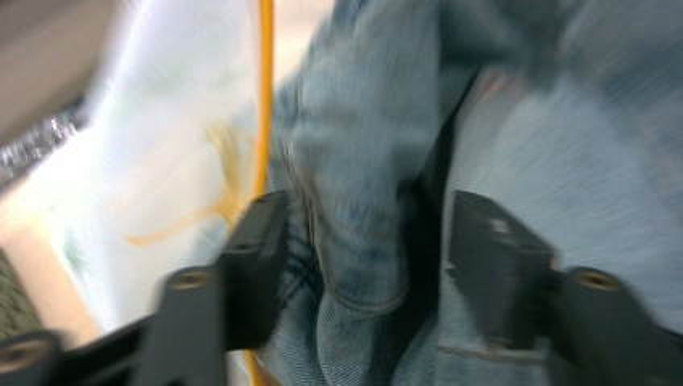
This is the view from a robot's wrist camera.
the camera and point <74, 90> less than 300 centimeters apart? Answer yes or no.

Yes

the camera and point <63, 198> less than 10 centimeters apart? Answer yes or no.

No

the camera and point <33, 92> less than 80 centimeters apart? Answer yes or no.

No

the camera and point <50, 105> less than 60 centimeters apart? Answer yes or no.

No

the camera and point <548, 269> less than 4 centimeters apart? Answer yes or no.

No

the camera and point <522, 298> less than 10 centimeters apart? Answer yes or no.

Yes

